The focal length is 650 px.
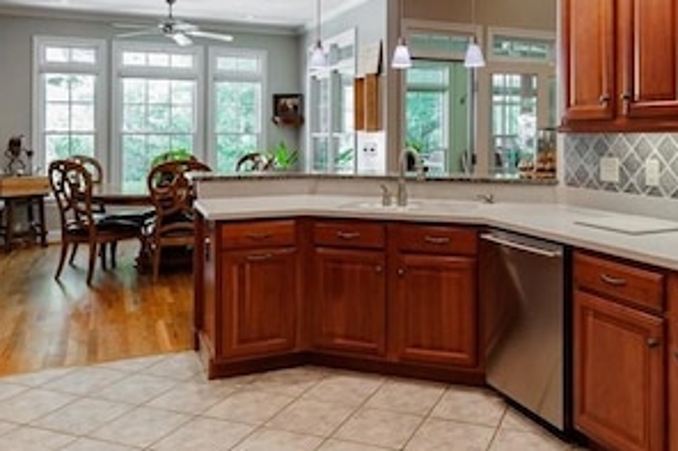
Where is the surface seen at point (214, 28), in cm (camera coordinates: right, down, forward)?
(-165, -267, 864)

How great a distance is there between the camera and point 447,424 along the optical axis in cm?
300

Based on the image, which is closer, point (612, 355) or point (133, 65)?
point (612, 355)

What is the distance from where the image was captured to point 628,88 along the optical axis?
260 centimetres

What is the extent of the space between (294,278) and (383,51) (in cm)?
355

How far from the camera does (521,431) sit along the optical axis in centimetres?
289

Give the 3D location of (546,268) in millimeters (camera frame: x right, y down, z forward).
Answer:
(887, 179, 2715)

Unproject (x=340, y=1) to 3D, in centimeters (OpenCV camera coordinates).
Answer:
(2, -257, 713)

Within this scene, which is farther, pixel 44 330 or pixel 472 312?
pixel 44 330

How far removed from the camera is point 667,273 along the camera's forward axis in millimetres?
2101

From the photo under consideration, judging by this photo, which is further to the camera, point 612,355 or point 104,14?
point 104,14

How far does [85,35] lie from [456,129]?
478 cm

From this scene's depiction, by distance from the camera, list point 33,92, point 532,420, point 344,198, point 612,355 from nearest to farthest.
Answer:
point 612,355, point 532,420, point 344,198, point 33,92

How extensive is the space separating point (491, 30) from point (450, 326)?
419 cm

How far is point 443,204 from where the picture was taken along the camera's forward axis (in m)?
3.66

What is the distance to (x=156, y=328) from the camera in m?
4.59

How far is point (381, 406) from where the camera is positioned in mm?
3222

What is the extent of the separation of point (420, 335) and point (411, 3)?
160 inches

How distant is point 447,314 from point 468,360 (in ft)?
0.80

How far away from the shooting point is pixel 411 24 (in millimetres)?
6342

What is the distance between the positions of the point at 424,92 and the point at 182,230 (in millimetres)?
3019

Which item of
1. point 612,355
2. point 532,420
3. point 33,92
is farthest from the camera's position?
point 33,92

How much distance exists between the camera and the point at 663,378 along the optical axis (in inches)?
86.1
